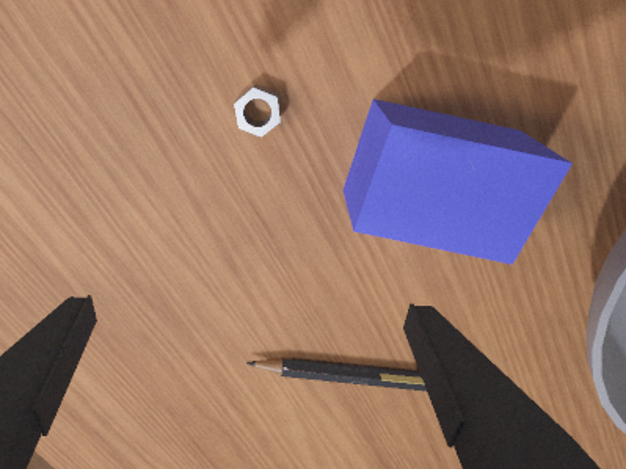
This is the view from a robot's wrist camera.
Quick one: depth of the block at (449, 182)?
The camera is 15.1 cm from the block at (449, 182).
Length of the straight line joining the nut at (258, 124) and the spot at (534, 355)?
Approximately 18.0 cm.
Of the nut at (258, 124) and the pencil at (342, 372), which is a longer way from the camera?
The pencil, it's more distant.
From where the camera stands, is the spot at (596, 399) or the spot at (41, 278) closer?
Should be the spot at (41, 278).
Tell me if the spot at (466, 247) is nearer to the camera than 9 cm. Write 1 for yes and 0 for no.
0
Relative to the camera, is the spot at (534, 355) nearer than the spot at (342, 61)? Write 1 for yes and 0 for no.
0
